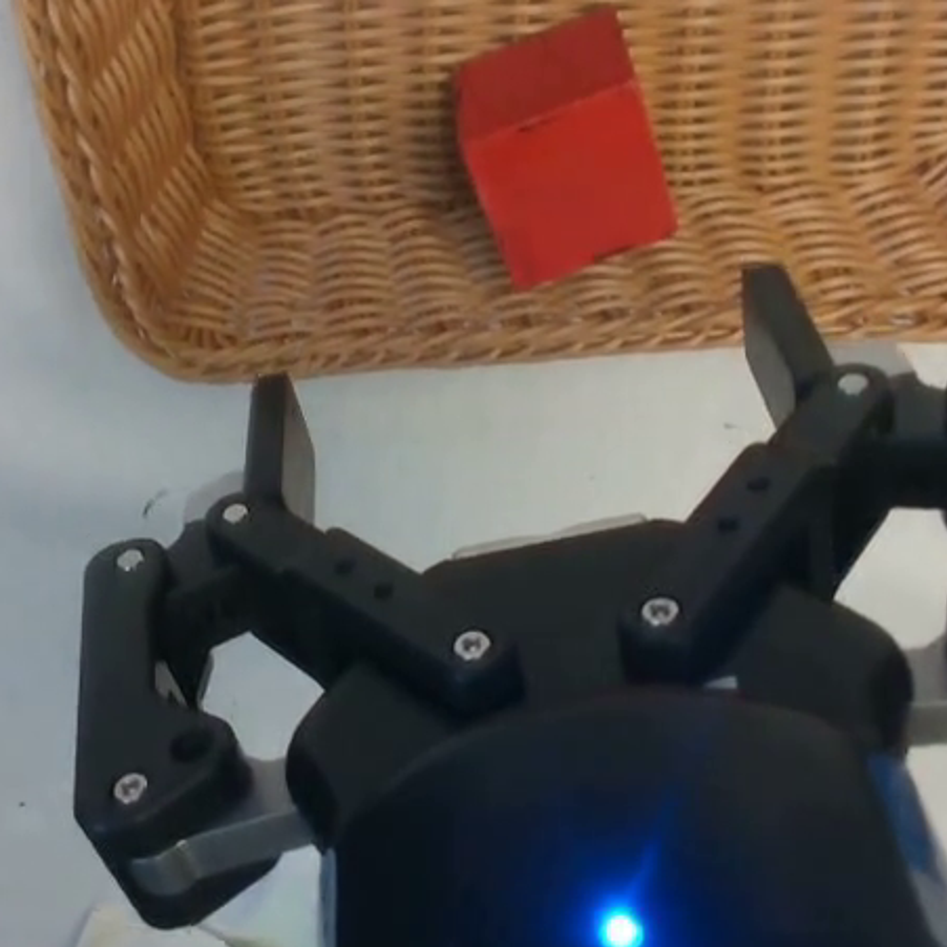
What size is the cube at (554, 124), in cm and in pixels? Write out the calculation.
True span ≈ 6.7 cm
Edges: (523, 41), (603, 255)
Span in the image = sqrt((603 - 523)^2 + (255 - 41)^2) = 228 px
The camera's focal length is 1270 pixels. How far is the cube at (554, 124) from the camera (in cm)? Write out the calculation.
Depth = focal length * true span / span in the image = 1270 * 6.7 / 228 = 37.3 cm
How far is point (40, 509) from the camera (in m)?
0.514
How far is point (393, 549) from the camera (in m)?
0.525
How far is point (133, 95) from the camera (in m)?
0.368
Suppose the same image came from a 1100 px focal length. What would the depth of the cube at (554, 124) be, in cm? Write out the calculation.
Depth = focal length * true span / span in the image = 1100 * 6.7 / 228 = 32.3 cm
